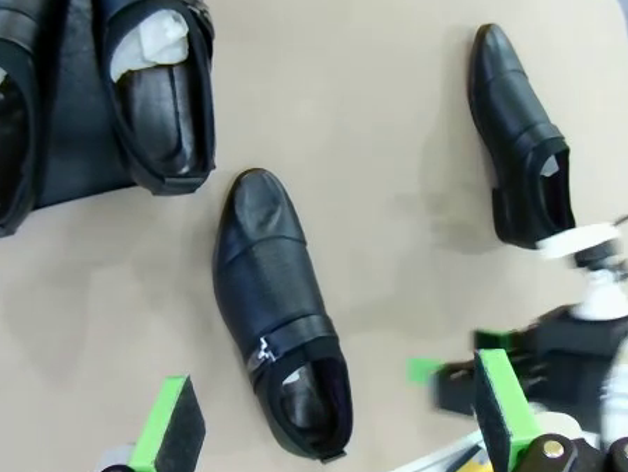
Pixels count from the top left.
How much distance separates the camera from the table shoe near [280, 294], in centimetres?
~43.9 cm
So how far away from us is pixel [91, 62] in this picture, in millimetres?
~343 mm
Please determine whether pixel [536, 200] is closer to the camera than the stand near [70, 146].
no
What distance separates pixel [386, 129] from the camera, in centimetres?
~53.7 cm
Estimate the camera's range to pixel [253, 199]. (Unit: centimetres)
~45.3 cm
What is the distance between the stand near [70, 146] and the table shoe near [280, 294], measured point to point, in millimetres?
~214 mm
